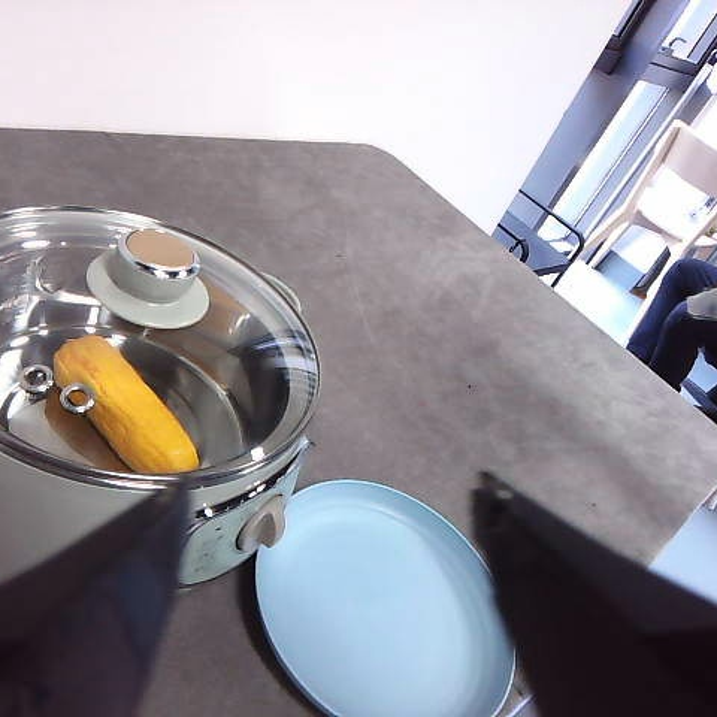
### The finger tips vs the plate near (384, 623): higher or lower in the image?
higher

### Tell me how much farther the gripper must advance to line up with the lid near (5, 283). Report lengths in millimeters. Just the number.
314

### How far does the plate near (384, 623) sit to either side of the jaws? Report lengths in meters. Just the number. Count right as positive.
0.036

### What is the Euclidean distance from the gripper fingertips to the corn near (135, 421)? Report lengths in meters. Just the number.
0.319

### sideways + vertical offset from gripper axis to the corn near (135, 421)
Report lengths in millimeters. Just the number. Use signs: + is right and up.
[-125, -115]

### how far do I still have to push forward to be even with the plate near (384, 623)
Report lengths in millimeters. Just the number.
269

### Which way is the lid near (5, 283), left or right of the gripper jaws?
left

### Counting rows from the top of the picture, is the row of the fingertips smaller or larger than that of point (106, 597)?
smaller

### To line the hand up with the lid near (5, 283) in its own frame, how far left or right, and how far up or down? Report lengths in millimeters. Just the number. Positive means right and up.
[-212, -36]

